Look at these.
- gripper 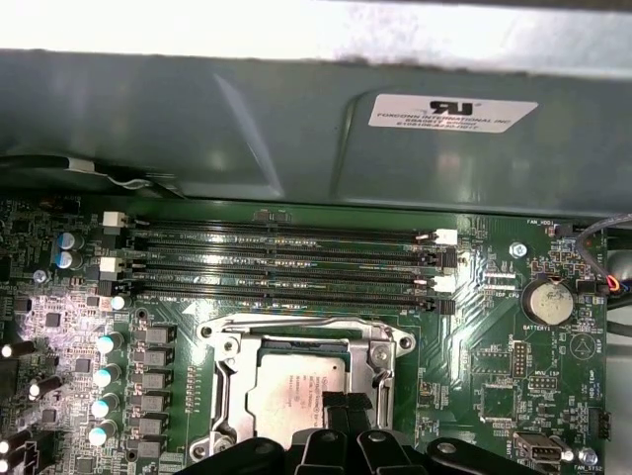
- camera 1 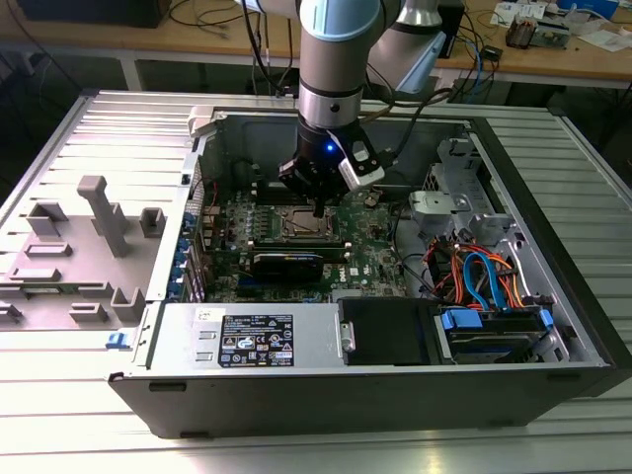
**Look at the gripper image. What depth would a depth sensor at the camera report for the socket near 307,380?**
0.176 m

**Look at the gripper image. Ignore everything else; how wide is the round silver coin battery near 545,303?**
0.023 m

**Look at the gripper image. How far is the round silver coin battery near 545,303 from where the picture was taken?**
0.179 m

